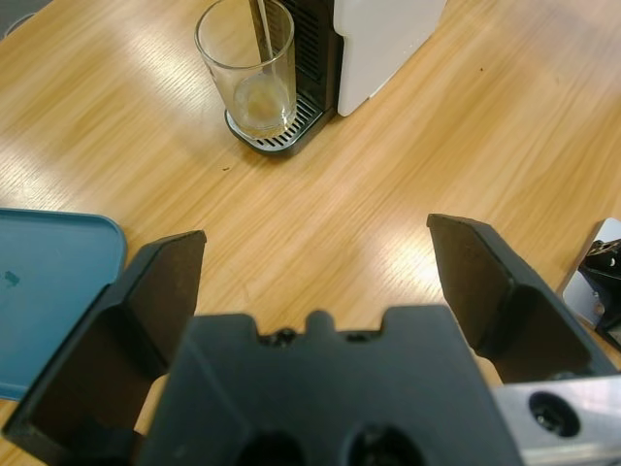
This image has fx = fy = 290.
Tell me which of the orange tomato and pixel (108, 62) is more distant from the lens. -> Not in this picture.
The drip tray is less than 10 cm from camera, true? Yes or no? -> No.
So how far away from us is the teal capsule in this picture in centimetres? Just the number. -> Not in this picture.
